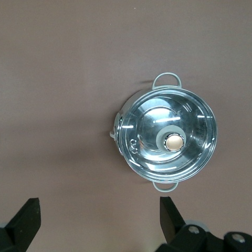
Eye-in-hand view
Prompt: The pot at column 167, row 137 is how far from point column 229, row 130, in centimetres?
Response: 30.0 centimetres.

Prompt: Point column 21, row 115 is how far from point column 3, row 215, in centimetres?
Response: 35.0 centimetres.

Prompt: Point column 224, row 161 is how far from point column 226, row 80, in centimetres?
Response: 25.6 centimetres.

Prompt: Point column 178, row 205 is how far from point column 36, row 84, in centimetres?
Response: 59.4 centimetres.

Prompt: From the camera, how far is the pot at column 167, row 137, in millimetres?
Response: 457 millimetres.

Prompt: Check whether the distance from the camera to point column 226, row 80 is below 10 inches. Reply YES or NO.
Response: NO.

